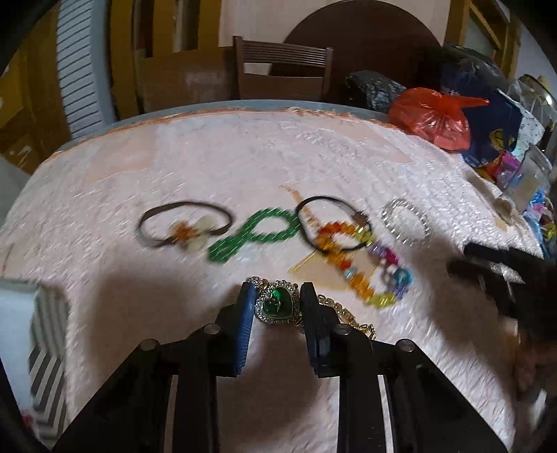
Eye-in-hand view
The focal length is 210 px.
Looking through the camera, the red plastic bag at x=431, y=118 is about 0.340m away.
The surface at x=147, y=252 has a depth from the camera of 0.136m.
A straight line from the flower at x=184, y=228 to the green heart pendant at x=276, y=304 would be 0.091m long.
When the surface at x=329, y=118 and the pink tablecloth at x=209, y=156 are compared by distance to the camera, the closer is the pink tablecloth at x=209, y=156.
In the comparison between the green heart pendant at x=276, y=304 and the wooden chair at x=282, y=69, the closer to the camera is the green heart pendant.
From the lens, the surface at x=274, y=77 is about 0.604m away.
